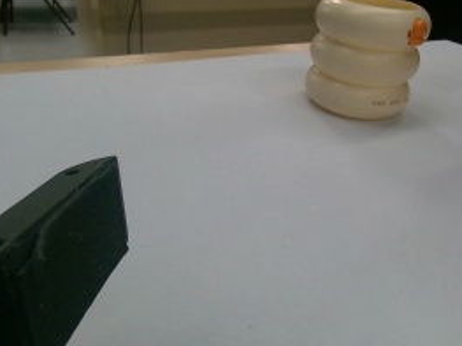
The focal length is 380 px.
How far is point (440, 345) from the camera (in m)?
0.165
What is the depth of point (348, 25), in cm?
31.6
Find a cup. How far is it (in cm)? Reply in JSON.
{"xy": [366, 58], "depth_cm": 32.5}
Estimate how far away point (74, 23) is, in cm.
294.1
